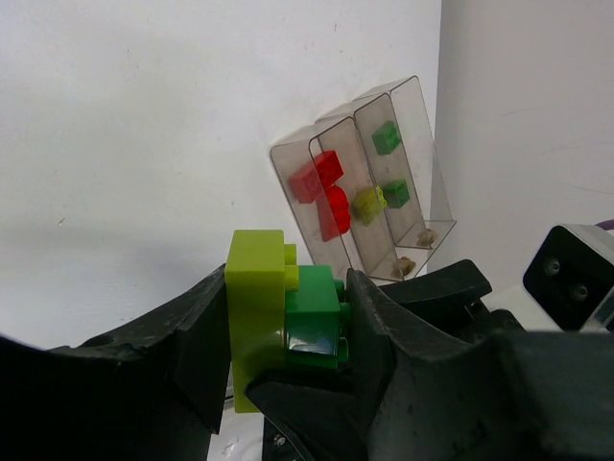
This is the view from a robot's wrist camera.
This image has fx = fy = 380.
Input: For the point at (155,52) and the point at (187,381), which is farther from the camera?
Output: The point at (155,52)
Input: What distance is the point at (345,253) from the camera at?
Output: Around 40.8 cm
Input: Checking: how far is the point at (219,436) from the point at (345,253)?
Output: Around 22.2 cm
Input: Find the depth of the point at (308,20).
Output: Around 43.3 cm
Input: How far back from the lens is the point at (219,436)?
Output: Around 36.3 cm
